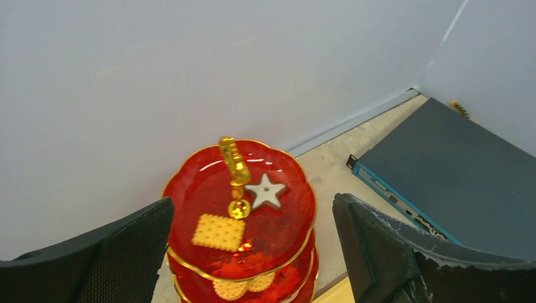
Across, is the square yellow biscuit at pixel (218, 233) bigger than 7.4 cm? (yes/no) No.
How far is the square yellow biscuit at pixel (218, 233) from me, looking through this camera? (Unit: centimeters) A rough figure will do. 27 cm.
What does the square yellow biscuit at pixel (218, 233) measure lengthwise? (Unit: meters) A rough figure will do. 0.05 m.
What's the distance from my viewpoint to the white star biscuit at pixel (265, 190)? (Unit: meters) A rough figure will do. 0.30 m.
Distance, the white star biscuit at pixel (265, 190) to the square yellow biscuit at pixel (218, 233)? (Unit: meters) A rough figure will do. 0.07 m.
